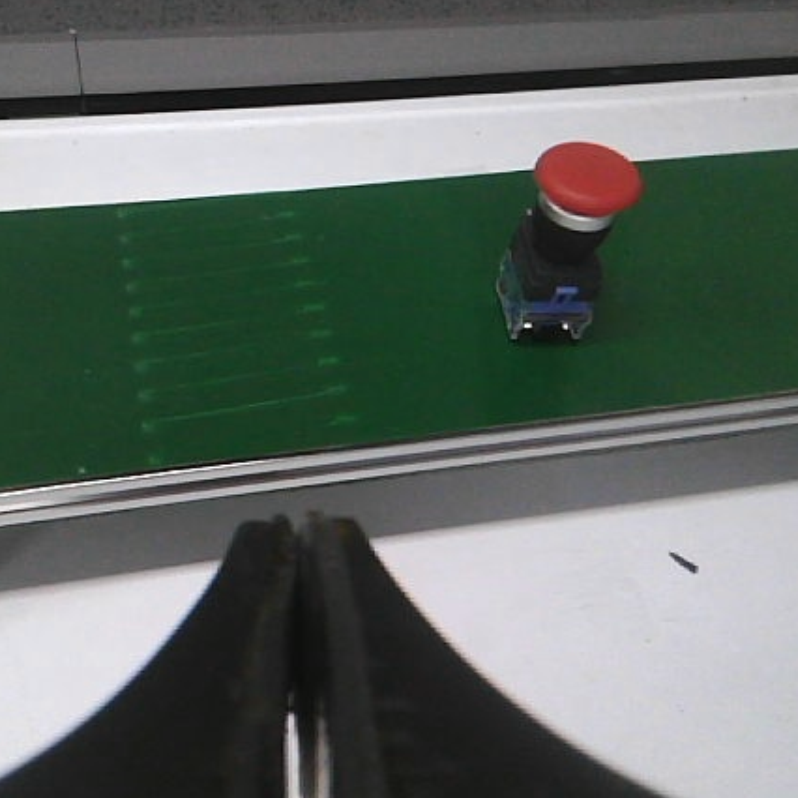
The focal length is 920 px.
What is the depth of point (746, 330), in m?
0.387
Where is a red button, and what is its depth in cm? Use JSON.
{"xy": [587, 178], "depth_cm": 32.7}
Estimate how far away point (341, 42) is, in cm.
56.7
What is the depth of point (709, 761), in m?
0.342
